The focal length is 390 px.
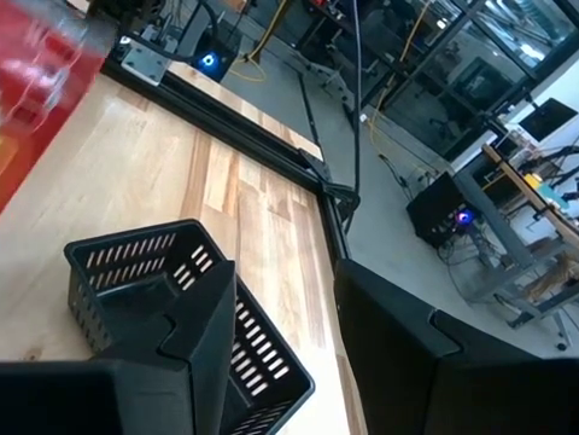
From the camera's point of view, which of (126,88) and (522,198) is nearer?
(126,88)

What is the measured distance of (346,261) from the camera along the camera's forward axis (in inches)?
4.11

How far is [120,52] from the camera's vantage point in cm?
47.5

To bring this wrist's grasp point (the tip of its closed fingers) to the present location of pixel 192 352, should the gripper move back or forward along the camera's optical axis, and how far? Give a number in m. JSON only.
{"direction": "back", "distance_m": 0.051}

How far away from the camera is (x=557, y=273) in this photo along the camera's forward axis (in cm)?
308.3

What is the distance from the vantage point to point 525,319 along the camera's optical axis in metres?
3.374

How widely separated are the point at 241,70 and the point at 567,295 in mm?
3190

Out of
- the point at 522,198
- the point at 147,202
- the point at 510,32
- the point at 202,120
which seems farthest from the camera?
the point at 510,32

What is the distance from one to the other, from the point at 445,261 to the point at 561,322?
4.002ft

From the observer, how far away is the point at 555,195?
3131 millimetres

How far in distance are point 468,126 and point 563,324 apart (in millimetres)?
2197

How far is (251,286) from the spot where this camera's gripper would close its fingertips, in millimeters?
280

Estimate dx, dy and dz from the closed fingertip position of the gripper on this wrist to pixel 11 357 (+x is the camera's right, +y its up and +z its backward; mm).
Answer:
(-160, -61, -101)

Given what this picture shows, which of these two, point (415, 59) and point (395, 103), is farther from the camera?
point (395, 103)

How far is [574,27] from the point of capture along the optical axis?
4035 mm

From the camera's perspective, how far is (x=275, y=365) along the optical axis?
0.916ft

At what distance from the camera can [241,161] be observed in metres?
0.544

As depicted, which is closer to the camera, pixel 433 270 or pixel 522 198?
pixel 433 270

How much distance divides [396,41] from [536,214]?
7.165 ft

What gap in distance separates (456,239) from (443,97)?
1.815m

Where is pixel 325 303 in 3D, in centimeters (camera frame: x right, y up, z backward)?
(3.8, -9.5, -43.9)

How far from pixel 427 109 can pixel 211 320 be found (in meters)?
4.855

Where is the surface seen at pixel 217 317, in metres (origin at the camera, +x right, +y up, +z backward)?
(-0.014, -0.019, -0.074)

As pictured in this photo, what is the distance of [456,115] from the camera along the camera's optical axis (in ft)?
14.777

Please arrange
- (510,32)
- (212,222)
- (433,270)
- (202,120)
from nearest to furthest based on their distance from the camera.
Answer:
(212,222) < (202,120) < (433,270) < (510,32)

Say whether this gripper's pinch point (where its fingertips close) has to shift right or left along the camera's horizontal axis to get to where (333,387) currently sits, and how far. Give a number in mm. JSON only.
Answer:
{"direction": "right", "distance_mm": 38}

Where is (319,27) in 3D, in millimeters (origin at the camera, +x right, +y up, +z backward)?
(320, 2107, -4373)
